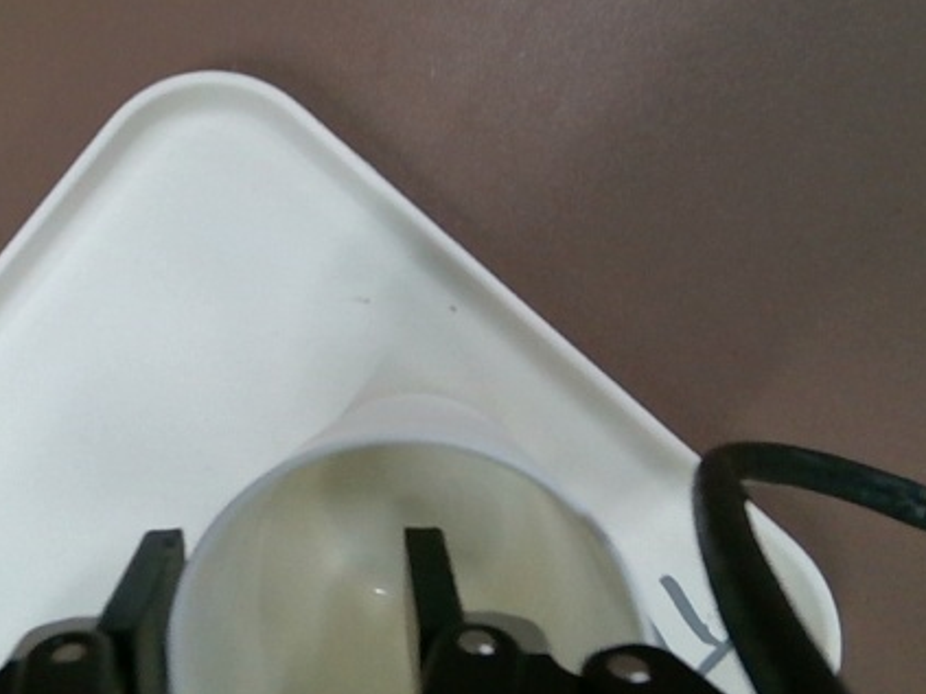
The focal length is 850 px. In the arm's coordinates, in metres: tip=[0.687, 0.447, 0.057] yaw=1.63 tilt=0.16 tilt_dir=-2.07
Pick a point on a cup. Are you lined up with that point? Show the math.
Cup: pixel (290, 653)
Going straight down, the gripper lands at: (329, 492)
Gap right in the picture ≈ -0.005 m
Gap up in the picture ≈ -0.027 m
Picture right, in the arm's axes = (cos(yaw), sin(yaw)) = (cos(1.63), sin(1.63)) = (-0.059, 0.998)
Picture up, in the arm's axes = (-sin(yaw), cos(yaw)) = (-0.998, -0.059)
Move = gap right · picture right + gap up · picture up = -0.005 · (-0.059, 0.998) + (-0.027) · (-0.998, -0.059) = (0.027, -0.003) m
Goal = tip + move = (0.687, 0.447) + (0.027, -0.003) = (0.714, 0.444) m
Distance to move = √(0.027² + (-0.003)²) = 0.027 m
Lined up (within 0.02 m)? 0.027 ≥ 0.02, so no
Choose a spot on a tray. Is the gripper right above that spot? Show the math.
Tray: pixel (222, 281)
Going straight down, the gripper lands at: (329, 492)
Gap right in the picture ≈ -0.027 m
Gap up in the picture ≈ 0.054 m
Picture right, in the arm's axes = (cos(yaw), sin(yaw)) = (cos(1.63), sin(1.63)) = (-0.059, 0.998)
Picture up, in the arm's axes = (-sin(yaw), cos(yaw)) = (-0.998, -0.059)
Move = gap right · picture right + gap up · picture up = -0.027 · (-0.059, 0.998) + 0.054 · (-0.998, -0.059) = (-0.052, -0.030) m
Goal = tip + move = (0.687, 0.447) + (-0.052, -0.030) = (0.635, 0.417) m
Distance to move = √((-0.052)² + (-0.030)²) = 0.060 m
Lined up (within 0.02 m)? 0.060 ≥ 0.02, so no
